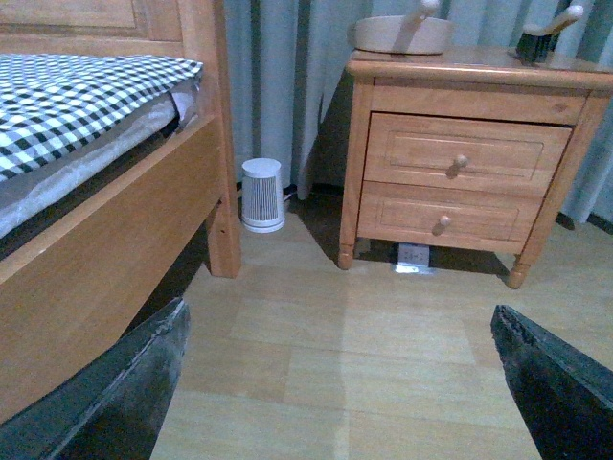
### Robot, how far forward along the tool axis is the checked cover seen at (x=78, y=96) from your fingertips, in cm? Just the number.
34.0

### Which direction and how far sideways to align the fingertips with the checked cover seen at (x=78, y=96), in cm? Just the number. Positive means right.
-24.8

